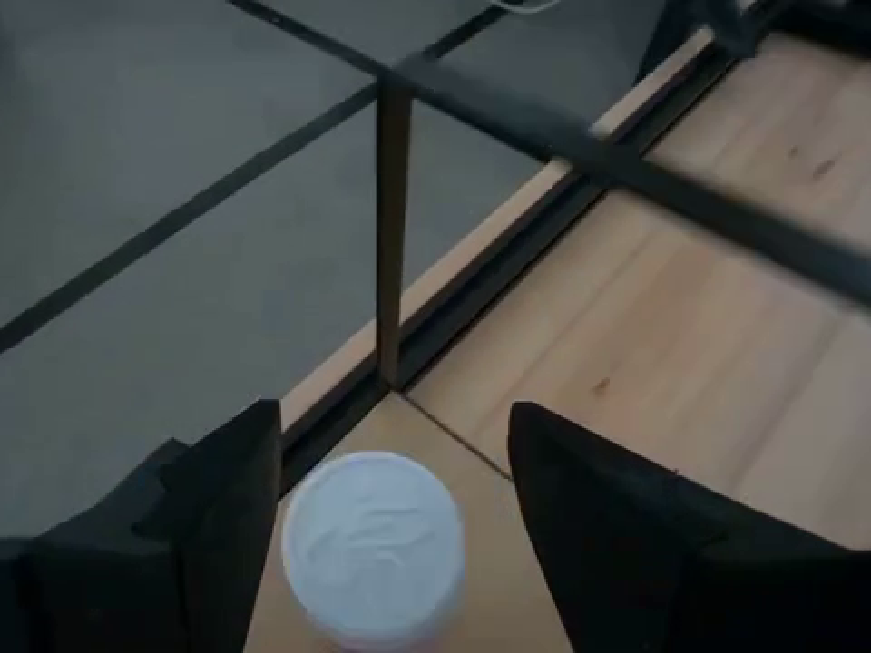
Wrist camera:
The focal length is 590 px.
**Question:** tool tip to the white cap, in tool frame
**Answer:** Left: 0.6 cm, down: 2.3 cm, back: 0.1 cm

